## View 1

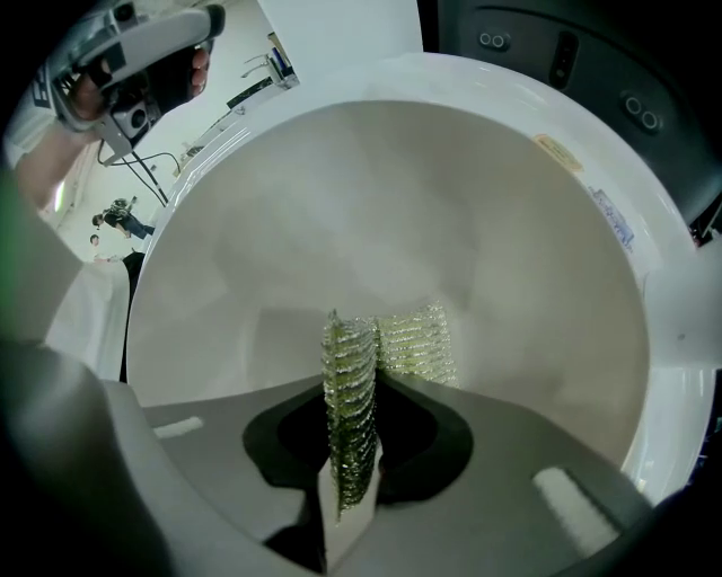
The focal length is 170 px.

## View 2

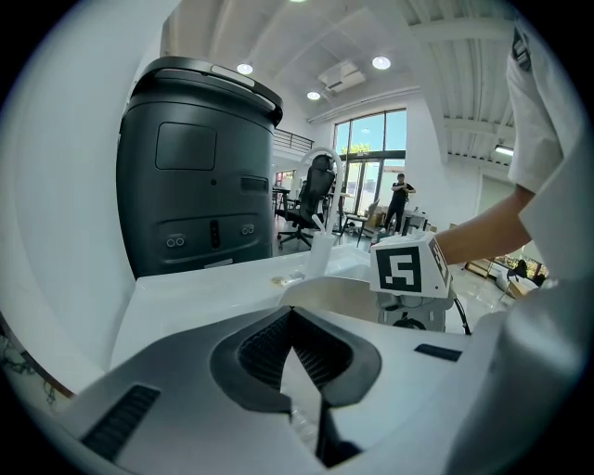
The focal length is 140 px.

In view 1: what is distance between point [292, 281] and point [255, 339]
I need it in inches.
Around 2.1 in.
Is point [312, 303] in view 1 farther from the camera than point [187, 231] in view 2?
No.
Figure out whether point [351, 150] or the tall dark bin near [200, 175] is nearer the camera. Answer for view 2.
The tall dark bin near [200, 175].
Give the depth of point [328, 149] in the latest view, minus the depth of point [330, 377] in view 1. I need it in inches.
9.9 in.
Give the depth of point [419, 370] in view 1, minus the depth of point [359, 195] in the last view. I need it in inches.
-182.9 in.
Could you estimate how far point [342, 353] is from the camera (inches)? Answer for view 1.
Around 3.1 in.
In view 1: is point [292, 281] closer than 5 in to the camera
Yes.
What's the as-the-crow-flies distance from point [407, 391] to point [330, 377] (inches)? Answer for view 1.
Around 1.5 in.
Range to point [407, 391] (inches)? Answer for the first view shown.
Around 2.8 in.
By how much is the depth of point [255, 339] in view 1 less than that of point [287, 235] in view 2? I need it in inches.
78.9 in.
